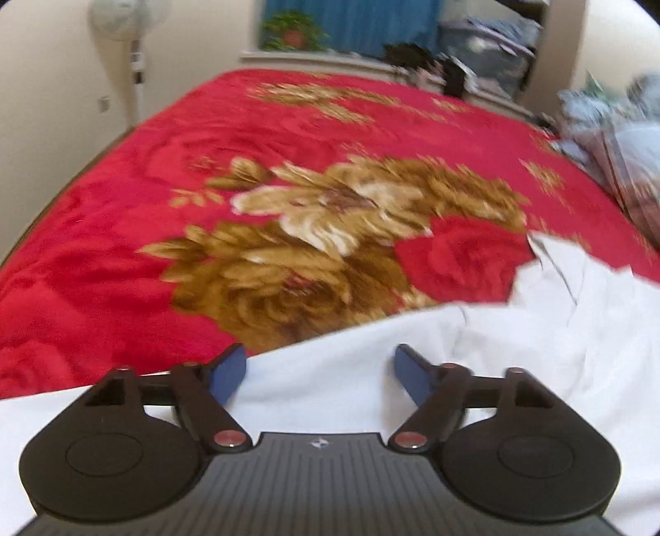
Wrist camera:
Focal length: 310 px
The depth at the point at (506, 419) is 2.4 inches.
Relative to the camera, the point at (512, 285) is deeper than the point at (179, 277) by 1.7 inches.
Of the point at (195, 279) and the point at (220, 65), the one with the larger depth is the point at (220, 65).
From the viewpoint of this photo, the point at (546, 89) is 56.1 inches away.
The point at (545, 156) is at a depth of 31.7 inches.
The distance from the point at (220, 65) to the point at (512, 285) is 74.0 inches.
The real-world distance between the point at (545, 156) and the point at (179, 277) is approximately 45.1 inches.
